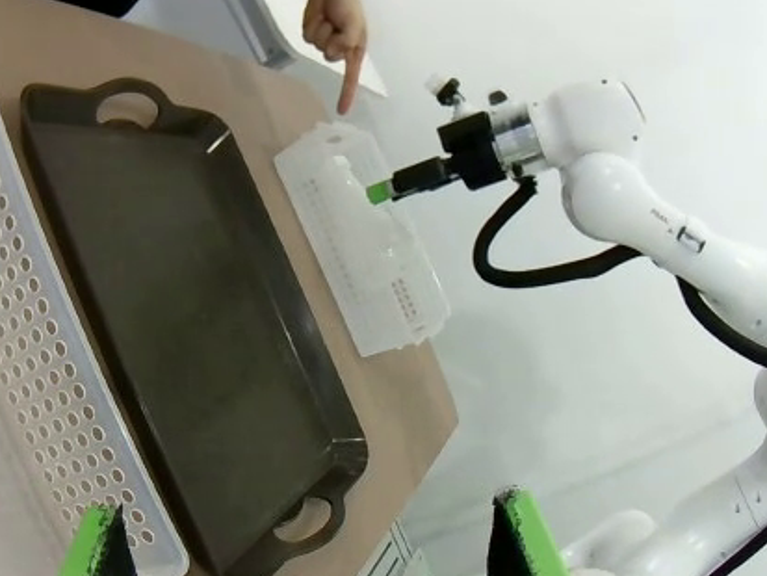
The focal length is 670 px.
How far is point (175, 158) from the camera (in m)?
0.61
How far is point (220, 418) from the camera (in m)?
0.52
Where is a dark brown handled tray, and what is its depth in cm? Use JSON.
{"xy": [195, 342], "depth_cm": 52.9}
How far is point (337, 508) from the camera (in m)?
0.55
